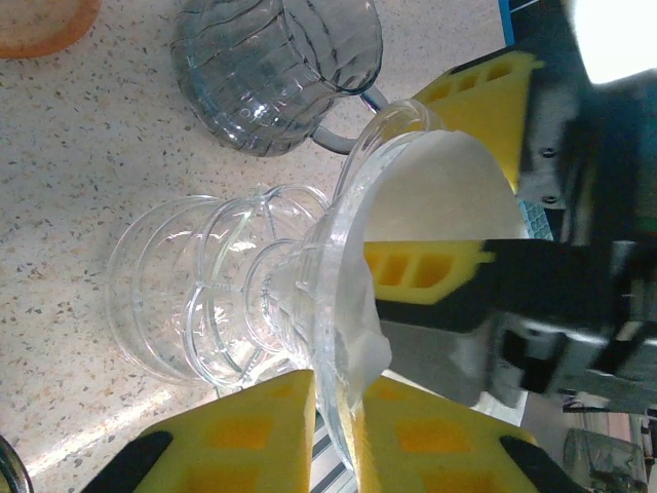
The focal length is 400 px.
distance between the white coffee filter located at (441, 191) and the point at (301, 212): 0.18 meters
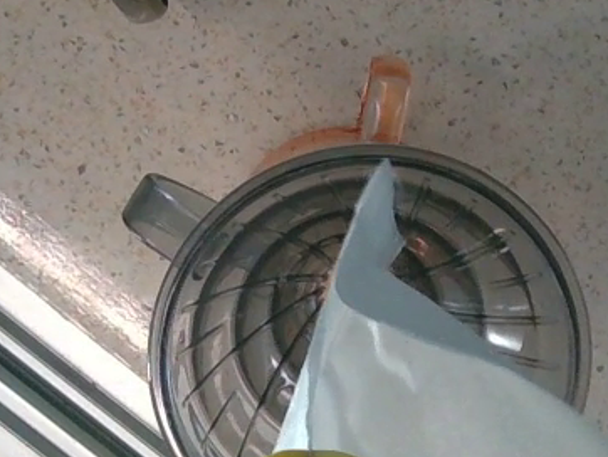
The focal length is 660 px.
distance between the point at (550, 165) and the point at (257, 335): 0.20 meters
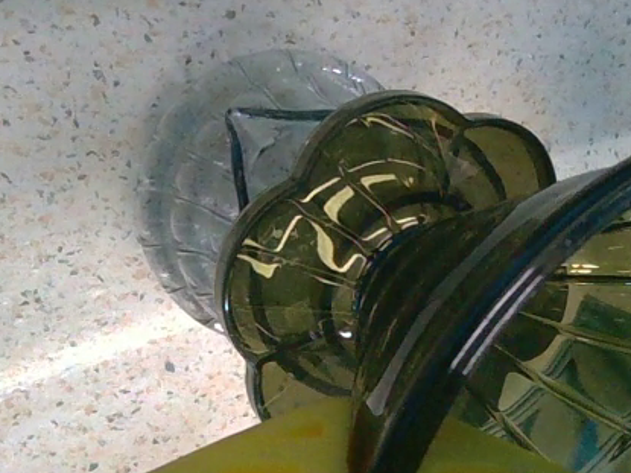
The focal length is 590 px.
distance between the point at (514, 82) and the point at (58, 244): 0.20 meters
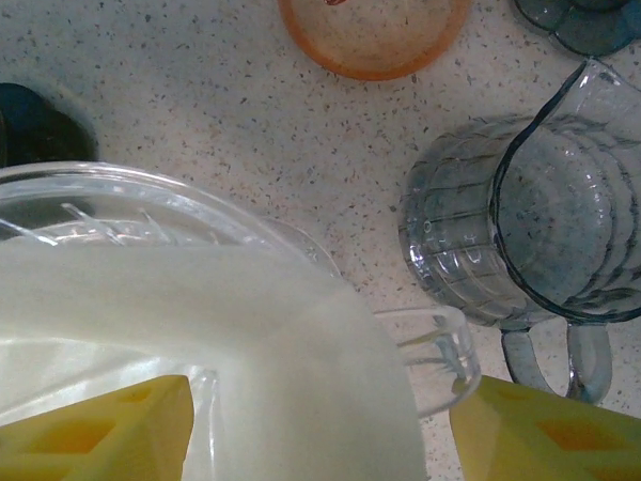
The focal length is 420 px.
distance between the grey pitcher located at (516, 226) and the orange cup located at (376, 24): 0.14 meters
